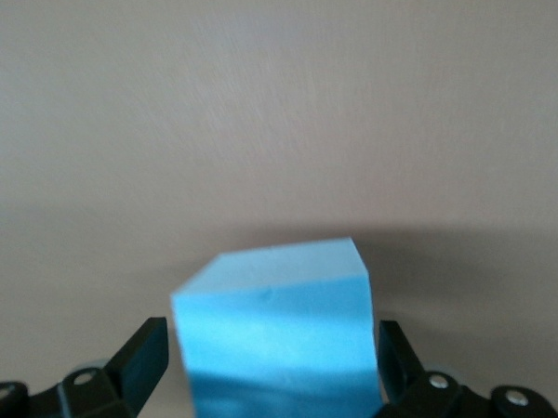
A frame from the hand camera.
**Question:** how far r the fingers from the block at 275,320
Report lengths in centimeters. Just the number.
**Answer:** 6.1

